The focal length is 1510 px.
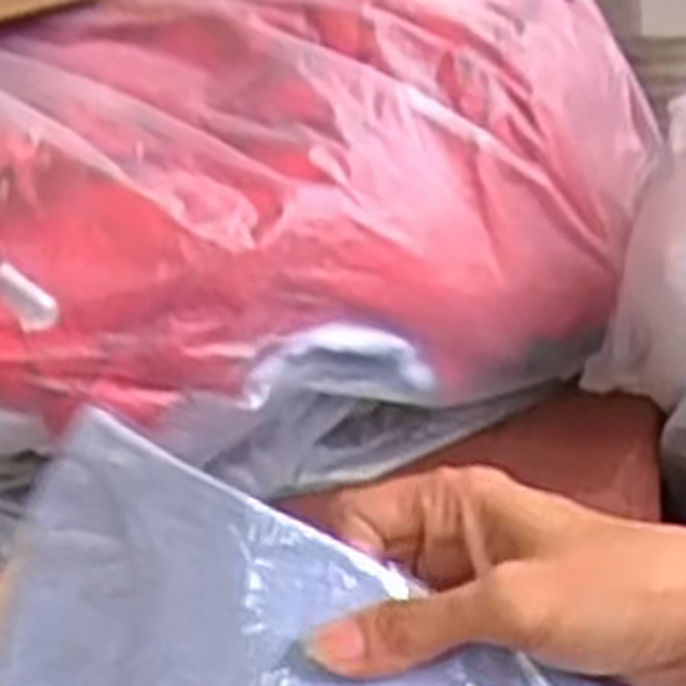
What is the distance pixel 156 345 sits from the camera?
27.66 inches

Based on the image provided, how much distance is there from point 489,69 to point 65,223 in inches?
10.04

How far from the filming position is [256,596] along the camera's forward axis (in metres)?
0.476

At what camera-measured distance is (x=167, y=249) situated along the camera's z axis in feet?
2.275

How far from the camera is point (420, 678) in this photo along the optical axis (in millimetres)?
464

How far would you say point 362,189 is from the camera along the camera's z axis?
74.6cm

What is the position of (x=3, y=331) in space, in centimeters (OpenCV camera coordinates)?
(-15.5, -0.5, 68.2)

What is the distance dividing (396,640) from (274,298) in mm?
290

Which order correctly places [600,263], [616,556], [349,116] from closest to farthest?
[616,556]
[349,116]
[600,263]

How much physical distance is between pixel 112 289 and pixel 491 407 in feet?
0.832

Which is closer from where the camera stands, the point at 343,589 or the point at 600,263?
the point at 343,589

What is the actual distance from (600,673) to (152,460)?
160 mm

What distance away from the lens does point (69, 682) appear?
0.495 metres

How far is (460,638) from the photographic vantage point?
1.499ft

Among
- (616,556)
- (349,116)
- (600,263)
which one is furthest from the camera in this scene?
(600,263)

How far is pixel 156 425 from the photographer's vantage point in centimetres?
72.3

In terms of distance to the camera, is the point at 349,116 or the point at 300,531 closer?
the point at 300,531

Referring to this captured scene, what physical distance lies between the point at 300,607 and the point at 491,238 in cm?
36.6

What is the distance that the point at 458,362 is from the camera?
2.693 ft

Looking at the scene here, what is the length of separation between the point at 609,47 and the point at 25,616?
1.863 ft

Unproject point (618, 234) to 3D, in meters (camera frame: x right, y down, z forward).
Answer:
(0.156, -0.062, 0.880)

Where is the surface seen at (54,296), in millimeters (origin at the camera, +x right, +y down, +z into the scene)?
(-133, -22, 692)
